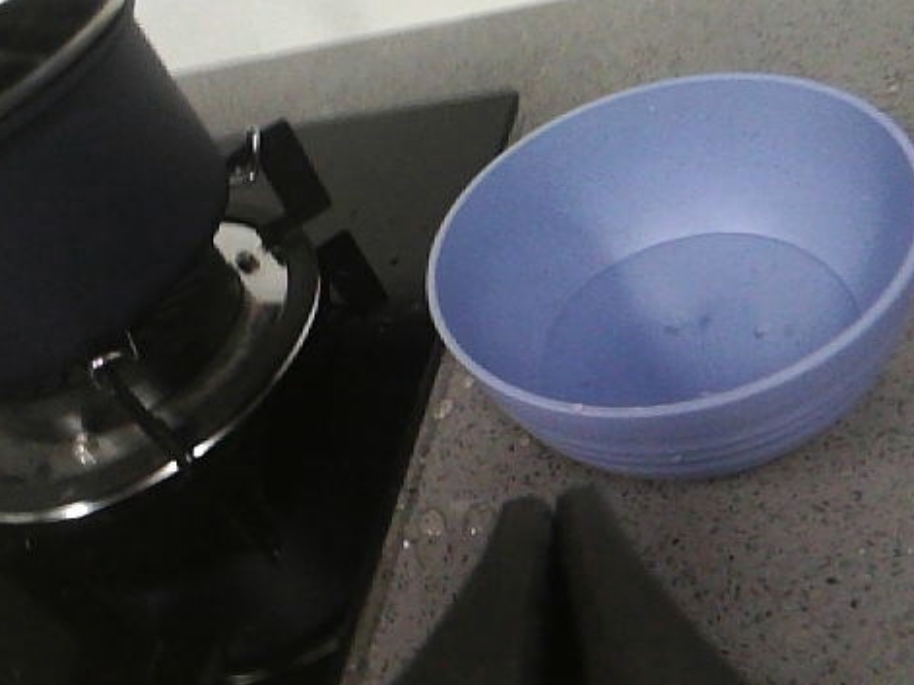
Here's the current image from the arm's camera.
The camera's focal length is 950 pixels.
**Suppose the robot wants the pot near 78,175 to leave its view as fast as possible. Should it rotate the camera right or left?**
Right.

**Moving sideways at a steady speed, the pot near 78,175 would exit the picture quickest by heading which way, left or right?**
Left.

